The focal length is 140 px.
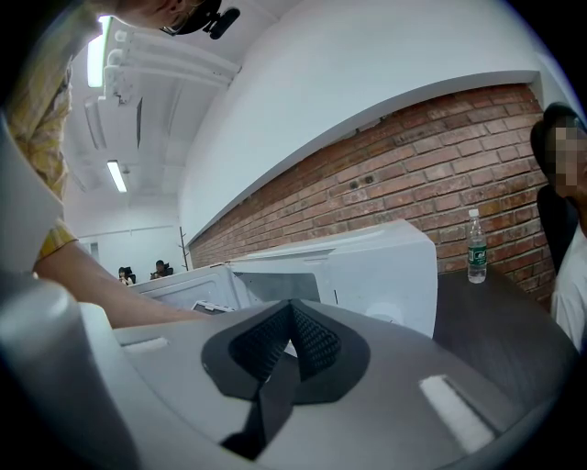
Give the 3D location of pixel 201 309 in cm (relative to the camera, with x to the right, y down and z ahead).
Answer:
(-16.1, 13.4, 19.3)

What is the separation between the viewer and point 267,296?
17.49 inches

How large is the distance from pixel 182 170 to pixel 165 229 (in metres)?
1.668

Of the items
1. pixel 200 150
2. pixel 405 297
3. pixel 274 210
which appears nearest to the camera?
pixel 405 297

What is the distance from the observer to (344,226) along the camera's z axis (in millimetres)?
630

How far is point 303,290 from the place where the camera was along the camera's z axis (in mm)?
530

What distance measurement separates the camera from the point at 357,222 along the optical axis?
0.590m

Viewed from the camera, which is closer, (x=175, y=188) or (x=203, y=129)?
(x=203, y=129)

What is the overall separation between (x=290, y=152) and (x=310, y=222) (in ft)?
1.226

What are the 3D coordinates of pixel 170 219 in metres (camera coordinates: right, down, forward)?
(-3.406, -0.329, 3.020)

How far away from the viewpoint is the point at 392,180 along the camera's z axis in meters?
0.472

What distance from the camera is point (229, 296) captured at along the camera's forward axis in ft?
1.158

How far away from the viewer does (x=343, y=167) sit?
1.938 ft

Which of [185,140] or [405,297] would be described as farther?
[185,140]

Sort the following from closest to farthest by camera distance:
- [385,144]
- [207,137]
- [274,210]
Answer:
1. [385,144]
2. [274,210]
3. [207,137]

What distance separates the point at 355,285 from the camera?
0.117m

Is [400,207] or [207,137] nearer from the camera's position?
[400,207]

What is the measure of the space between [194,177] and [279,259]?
2308 mm

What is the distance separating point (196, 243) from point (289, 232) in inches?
102.69

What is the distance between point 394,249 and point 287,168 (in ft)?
2.516

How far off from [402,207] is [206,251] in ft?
8.283

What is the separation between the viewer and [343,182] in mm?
603

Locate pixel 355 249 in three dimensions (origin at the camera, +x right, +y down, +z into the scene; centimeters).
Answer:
(5.7, 1.6, 12.4)
